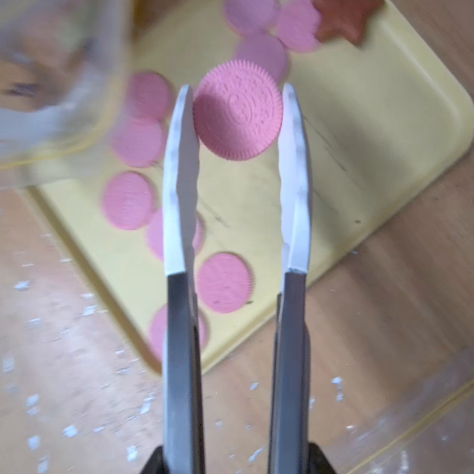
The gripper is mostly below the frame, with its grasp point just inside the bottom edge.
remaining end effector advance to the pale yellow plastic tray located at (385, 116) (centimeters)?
21.6
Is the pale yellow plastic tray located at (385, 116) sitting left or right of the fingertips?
right
